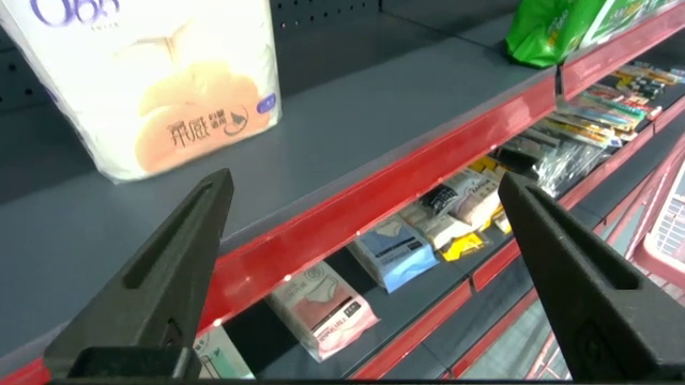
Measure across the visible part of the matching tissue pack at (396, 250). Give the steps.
True span ≈ 12.5 cm
Edges: (367, 270), (420, 236)
Span in the image = sqrt((420 - 367)^2 + (270 - 236)^2) = 63 px
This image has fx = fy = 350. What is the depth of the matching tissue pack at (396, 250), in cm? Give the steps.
Distance = focal length * true span / span in the image = 350 * 12.5 / 63 = 69.4 cm
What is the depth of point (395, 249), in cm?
67.7
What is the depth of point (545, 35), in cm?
38.9
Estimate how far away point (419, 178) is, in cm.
31.2
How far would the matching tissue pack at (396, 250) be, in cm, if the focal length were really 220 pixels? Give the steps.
Distance = focal length * true span / span in the image = 220 * 12.5 / 63 = 43.7 cm
